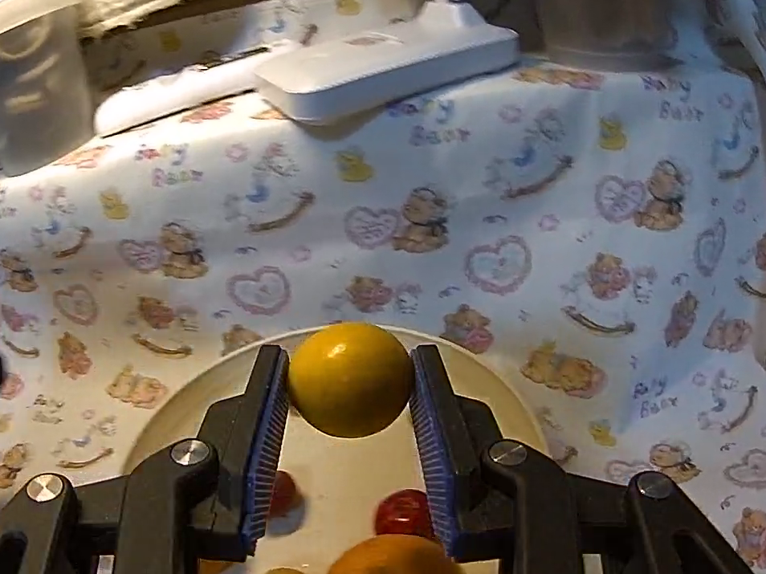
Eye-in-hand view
**If y counts upward from the bottom of the image, does max(y of the lemon at x=350, y=372, y of the white desk lamp at x=449, y=43) equal the y of the lemon at x=350, y=372?**
No

**Suppose the wrist-camera picture is spun 180 degrees. Of the white desk lamp at x=449, y=43 or the lemon at x=350, y=372, which ends up closer to the image's bottom?**
The white desk lamp

**Is the claim 'the lemon at x=350, y=372 is nearer the camera than the white desk lamp at x=449, y=43' false?**
No

**If I pad the canvas so the bear-print cloth at x=605, y=235 ends up centred, which side needs the extra padding, left or right?**
Right

